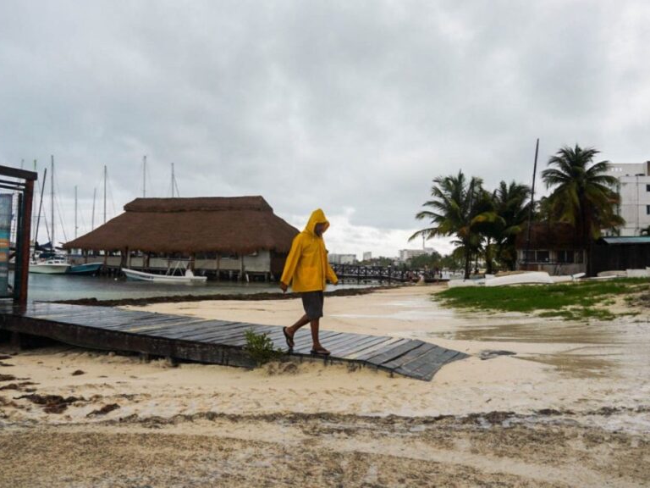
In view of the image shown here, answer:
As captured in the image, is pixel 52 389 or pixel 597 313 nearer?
pixel 52 389

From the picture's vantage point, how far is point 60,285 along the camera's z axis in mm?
39268

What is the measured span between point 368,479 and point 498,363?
3.83 m

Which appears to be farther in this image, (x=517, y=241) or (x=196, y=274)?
(x=196, y=274)

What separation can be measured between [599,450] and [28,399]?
5.04 m

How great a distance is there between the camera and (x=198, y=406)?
4634 mm

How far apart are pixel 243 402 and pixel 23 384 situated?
9.08 ft

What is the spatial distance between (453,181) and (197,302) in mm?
23545

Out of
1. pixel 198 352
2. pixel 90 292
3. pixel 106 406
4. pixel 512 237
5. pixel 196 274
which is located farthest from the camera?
pixel 196 274

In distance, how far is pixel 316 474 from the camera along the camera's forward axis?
3.13 m

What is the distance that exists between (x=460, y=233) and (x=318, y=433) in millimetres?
34823

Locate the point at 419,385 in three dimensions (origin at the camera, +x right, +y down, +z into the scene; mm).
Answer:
(960, 1452, 5150)

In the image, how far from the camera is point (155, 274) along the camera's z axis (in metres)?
49.4

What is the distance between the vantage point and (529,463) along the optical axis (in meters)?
3.33

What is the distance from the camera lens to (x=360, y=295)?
30.4 metres

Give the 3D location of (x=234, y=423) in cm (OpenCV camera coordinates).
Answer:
(-75, 149, 413)

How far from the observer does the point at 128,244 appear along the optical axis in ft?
173

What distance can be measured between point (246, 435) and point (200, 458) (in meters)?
0.55

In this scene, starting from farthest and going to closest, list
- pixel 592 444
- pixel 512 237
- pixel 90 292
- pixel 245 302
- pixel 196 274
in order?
pixel 196 274 > pixel 512 237 > pixel 90 292 > pixel 245 302 > pixel 592 444

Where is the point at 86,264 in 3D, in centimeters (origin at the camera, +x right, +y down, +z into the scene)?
(-2751, 241, 5635)

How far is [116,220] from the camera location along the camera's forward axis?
56905 mm

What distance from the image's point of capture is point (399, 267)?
75.9m
